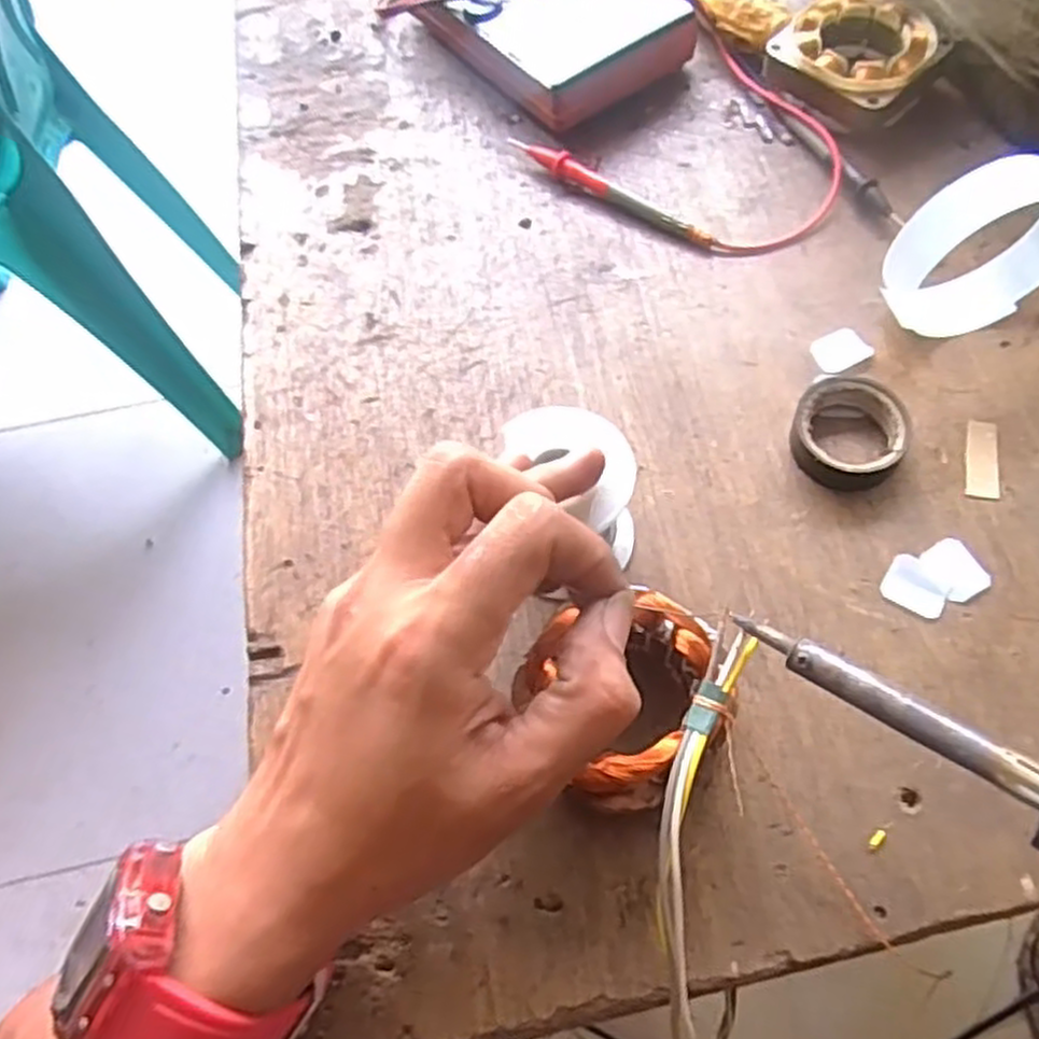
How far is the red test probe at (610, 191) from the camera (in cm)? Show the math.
Endpoints: (515, 141), (708, 250)
True size ≈ 11.2 cm
Size in the image = √((708 − 515)² + (250 − 141)²) = 222 px
Focal length ≈ 830 px
Distance from the camera = focal length × true size ÷ size in the image = 830 × 11.2 ÷ 222 = 41.9 cm
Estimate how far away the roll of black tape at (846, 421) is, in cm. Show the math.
Endpoints: (788, 435), (910, 434)
True size ≈ 5.2 cm
Size in the image = √((910 − 788)² + (435 − 434)²) = 122 px
Distance from the camera = focal length × true size ÷ size in the image = 830 × 5.2 ÷ 122 = 35.4 cm
